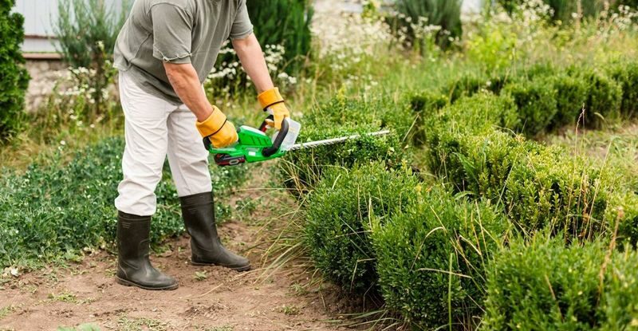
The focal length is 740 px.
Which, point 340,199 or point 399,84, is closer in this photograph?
point 340,199

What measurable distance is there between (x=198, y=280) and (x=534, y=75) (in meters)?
3.44

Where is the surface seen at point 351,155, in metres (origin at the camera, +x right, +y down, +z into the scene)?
(0.18, -0.06, 4.05)

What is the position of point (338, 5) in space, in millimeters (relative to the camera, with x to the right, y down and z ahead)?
(244, -1998, 9258)

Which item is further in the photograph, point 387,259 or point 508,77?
point 508,77

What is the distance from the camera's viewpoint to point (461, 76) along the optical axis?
6.10 metres

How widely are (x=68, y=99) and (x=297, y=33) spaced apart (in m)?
2.35

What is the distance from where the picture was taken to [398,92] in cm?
595

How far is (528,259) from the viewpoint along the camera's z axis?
8.02 ft

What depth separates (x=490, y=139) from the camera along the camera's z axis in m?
4.04

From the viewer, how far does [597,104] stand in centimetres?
566

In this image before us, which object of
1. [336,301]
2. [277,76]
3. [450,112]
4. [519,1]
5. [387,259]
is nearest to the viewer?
[387,259]

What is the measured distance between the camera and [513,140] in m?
4.01

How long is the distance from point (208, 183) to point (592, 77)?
3223mm

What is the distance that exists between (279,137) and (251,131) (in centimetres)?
15

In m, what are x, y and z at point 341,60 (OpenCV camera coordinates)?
(0.24, -1.11, 7.82)

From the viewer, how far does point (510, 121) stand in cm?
501

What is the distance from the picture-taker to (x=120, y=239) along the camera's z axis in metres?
3.86

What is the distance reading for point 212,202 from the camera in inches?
165

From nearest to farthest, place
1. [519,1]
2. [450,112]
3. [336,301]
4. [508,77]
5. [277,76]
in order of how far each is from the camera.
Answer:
[336,301]
[450,112]
[508,77]
[277,76]
[519,1]

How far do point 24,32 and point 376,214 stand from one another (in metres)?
3.83

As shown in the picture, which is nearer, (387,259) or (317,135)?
(387,259)

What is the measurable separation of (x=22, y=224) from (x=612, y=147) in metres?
3.85
